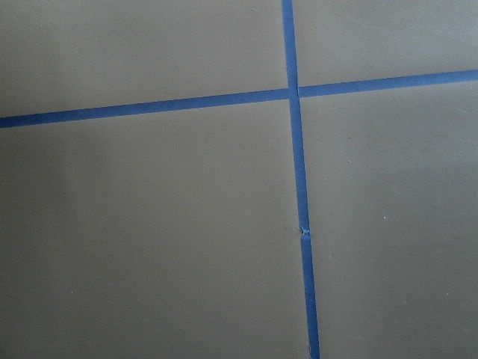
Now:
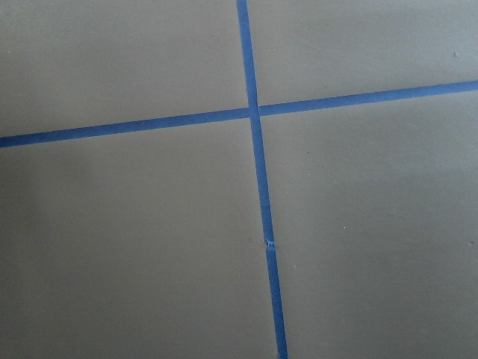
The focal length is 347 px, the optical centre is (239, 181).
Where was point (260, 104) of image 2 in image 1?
[300, 85]
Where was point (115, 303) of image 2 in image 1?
[144, 287]
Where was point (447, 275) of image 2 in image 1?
out of view
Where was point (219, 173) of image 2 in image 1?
[254, 157]
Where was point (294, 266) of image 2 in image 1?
[330, 257]
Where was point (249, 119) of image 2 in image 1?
[288, 100]
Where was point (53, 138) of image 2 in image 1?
[84, 117]
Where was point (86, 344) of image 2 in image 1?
[113, 328]
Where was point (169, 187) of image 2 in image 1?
[202, 170]
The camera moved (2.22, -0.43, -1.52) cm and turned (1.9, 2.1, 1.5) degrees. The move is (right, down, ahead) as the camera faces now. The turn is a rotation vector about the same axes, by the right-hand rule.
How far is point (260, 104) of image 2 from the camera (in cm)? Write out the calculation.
Match in image 1: (300, 85)
Lens distortion: small
Without the rotation = (300, 85) rotated by (-1.9, -2.1, -1.5) degrees = (284, 96)
Disparity in x = 284 - 260 = 24 px
Pixels from centre = 284 - 239 = 45 px
Depth = (focal length × move right - pixels from centre × move ahead) / disparity = (347 × 2.22 - 45 × (-1.52)) / 24 = (770.34 - (-68.4)) / 24 = 838.74 / 24 = 34.9 cm
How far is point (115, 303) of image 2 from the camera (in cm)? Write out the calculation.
Match in image 1: (144, 287)
Lens distortion: small
Without the rotation = (144, 287) rotated by (-1.9, -2.1, -1.5) degrees = (132, 304)
Disparity in x = 132 - 115 = 17 px
Pixels from centre = 132 - 239 = -107 px
Depth = (focal length × move right - pixels from centre × move ahead) / disparity = (347 × 2.22 - (-107) × (-1.52)) / 17 = (770.34 - 162.64) / 17 = 607.7 / 17 = 35.7 cm
